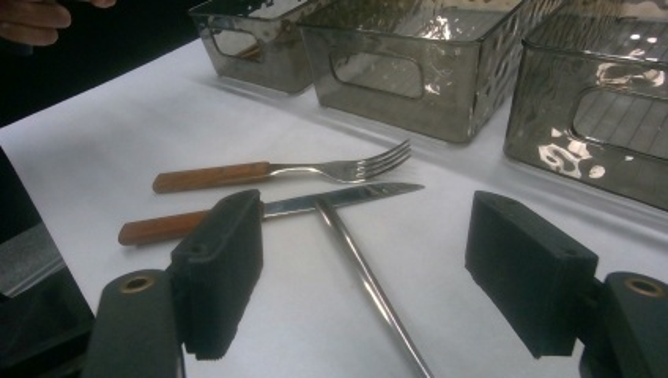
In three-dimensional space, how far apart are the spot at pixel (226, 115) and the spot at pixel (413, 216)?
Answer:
about 9.1 inches
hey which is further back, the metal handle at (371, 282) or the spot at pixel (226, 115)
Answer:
the spot at pixel (226, 115)
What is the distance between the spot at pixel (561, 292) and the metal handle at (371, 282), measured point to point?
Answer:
about 4.8 inches
